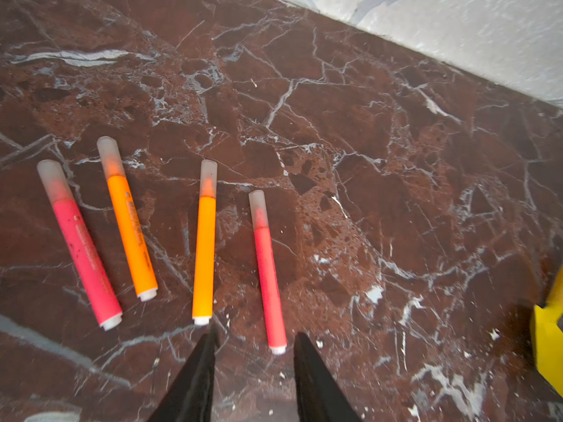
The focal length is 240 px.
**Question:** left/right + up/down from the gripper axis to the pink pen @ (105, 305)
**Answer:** Left by 10.6 cm, then down by 4.6 cm.

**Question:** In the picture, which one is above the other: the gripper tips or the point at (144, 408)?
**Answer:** The gripper tips.

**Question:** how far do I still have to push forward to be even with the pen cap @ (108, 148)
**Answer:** 14.7 cm.

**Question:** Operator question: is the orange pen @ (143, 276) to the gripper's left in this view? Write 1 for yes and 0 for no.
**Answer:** 1

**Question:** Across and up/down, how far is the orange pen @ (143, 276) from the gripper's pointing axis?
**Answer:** Left by 8.3 cm, then down by 3.6 cm.

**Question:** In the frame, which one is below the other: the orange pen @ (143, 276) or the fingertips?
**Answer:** The fingertips.

